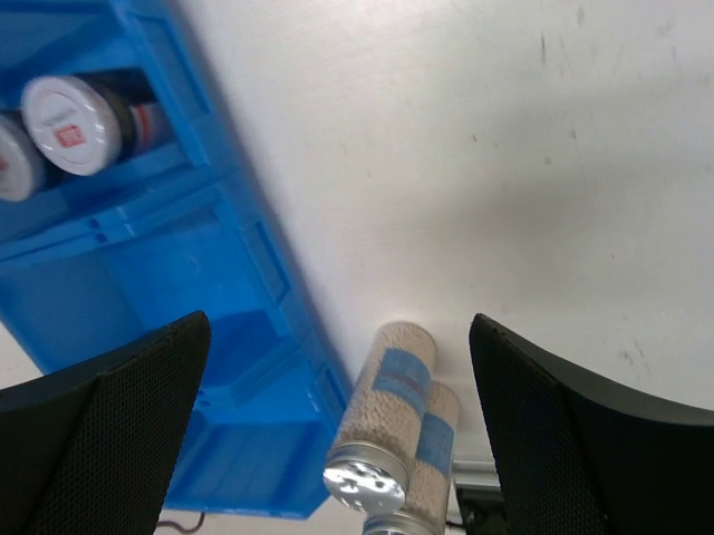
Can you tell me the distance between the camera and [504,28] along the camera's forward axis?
0.866 ft

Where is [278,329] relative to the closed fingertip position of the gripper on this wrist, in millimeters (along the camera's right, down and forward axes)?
(-60, 30, 220)

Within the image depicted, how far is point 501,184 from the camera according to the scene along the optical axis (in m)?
0.311

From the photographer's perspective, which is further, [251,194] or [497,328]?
[251,194]

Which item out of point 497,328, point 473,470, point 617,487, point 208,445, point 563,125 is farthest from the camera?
point 208,445

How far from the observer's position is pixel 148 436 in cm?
10.7

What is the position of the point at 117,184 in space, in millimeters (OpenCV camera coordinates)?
(-223, -83, 403)

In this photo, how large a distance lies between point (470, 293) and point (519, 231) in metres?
0.067

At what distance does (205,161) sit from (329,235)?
11.6cm

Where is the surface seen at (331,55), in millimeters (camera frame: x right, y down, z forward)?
(-18, -151, 300)

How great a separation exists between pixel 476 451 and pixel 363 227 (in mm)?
268

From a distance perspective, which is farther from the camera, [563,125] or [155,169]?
[155,169]

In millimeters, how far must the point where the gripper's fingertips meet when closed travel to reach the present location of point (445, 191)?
205

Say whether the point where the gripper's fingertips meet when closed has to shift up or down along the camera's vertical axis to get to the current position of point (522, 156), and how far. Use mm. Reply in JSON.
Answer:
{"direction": "up", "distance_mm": 97}

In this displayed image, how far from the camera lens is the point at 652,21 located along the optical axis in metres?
0.243

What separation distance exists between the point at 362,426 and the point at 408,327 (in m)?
0.116

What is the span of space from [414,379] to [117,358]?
26.8cm

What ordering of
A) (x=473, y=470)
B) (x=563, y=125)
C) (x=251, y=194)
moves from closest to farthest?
(x=563, y=125) → (x=251, y=194) → (x=473, y=470)

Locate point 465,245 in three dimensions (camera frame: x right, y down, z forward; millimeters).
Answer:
(85, -22, 341)

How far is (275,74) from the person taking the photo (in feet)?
1.039

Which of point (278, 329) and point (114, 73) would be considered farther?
point (278, 329)

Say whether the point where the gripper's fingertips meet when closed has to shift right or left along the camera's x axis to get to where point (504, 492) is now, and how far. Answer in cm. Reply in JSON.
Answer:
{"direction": "right", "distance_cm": 4.5}

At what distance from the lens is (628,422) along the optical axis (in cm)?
6.3

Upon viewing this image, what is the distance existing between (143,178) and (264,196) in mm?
117

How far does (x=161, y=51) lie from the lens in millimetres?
285

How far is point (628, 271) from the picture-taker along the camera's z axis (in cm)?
31.5

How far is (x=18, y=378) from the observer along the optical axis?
0.643 metres
